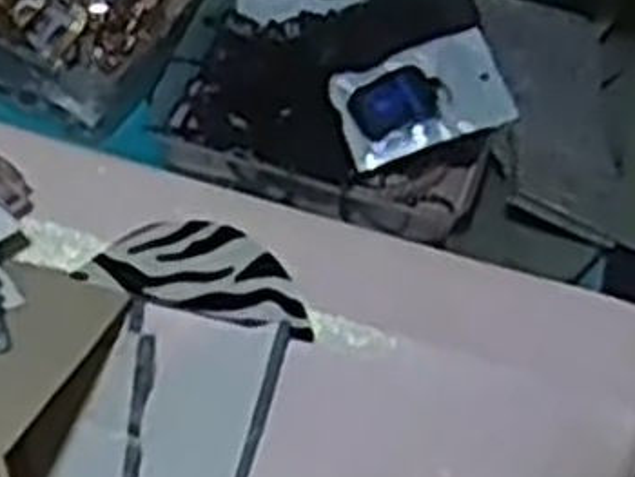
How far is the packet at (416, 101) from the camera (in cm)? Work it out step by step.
Edges: (341, 129), (501, 73)
Physical size ≈ 10.1 cm
Apparent size = √((501 − 341)² + (129 − 73)²) = 170 px
Focal length ≈ 1400 px
Depth = focal length × physical size ÷ apparent size = 1400 × 10.1 ÷ 170 = 83.2 cm
